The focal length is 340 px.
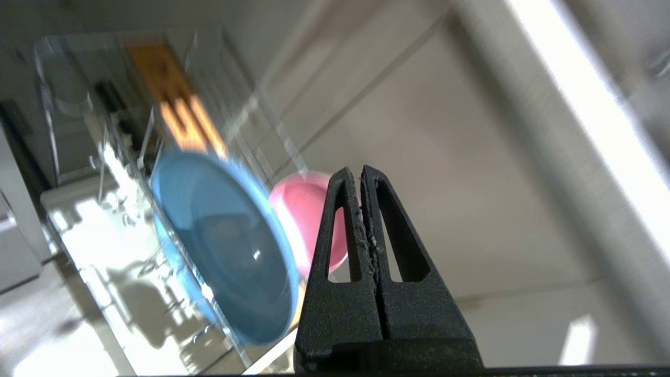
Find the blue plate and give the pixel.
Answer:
(224, 246)

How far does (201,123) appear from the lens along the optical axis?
0.426 metres

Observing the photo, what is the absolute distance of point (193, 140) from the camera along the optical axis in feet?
1.362

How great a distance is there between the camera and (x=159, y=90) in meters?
0.419

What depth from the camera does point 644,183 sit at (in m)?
0.285
